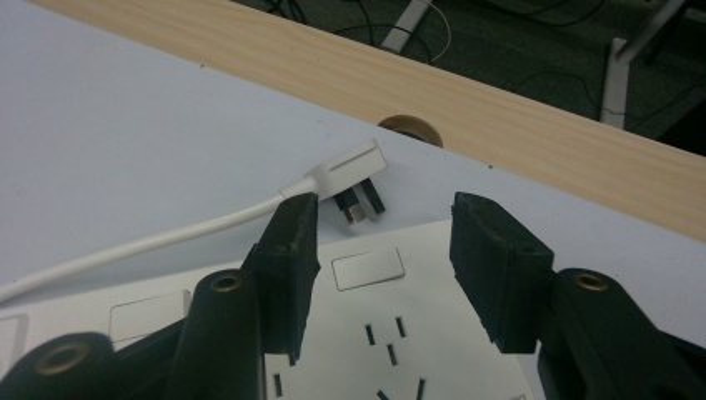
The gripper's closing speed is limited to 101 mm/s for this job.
Quick one: depth of pixel (90, 367) (millimetres)? Answer: It's about 51 mm away.
From where the camera stands, is pixel (400, 377) or pixel (610, 204) closer? Answer: Pixel (400, 377) is closer to the camera.
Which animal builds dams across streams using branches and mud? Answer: Beavers build dams across streams using branches and mud.
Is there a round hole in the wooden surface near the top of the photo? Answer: Yes, there is.
Tell which is farther away: the power strip at (365, 332) or pixel (498, 329). Answer: The power strip at (365, 332), by depth.
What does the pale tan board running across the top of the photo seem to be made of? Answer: Wood
Measure the power strip at (365, 332) to pixel (52, 235), straight line. In millimetres, please. Answer: Straight line: 164 mm.
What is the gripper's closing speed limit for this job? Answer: 101 mm/s
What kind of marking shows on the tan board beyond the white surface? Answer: Fine wood grain
